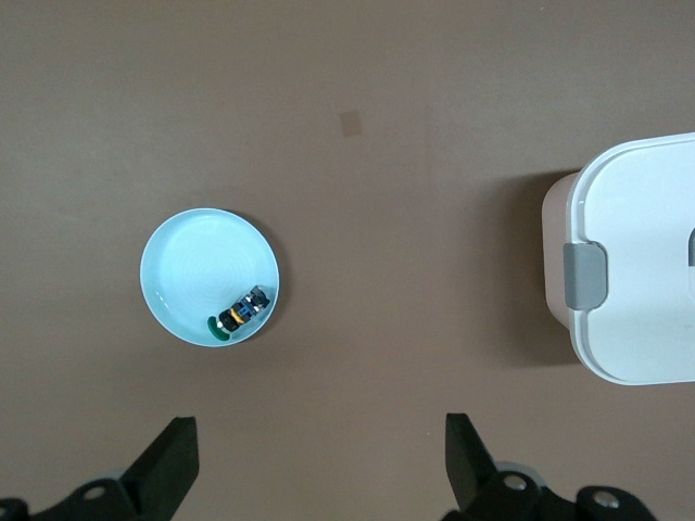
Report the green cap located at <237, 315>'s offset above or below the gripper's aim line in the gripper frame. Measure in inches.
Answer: The gripper's vertical error to the green cap located at <237, 315>, expressed in its own frame, is 1.3 inches down.
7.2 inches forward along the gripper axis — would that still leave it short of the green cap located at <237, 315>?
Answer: Yes
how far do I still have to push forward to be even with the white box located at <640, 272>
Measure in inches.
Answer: 9.0 inches from the fingertips.
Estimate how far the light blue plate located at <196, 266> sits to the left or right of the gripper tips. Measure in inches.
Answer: Close to 7.8 inches to the left.
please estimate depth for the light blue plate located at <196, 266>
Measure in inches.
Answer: Looks like 22.2 inches.
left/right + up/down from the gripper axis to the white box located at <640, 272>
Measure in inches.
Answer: Move 11.0 inches to the right and 1.4 inches up.
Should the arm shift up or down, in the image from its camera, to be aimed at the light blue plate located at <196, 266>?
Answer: Up, toward the light blue plate located at <196, 266>.
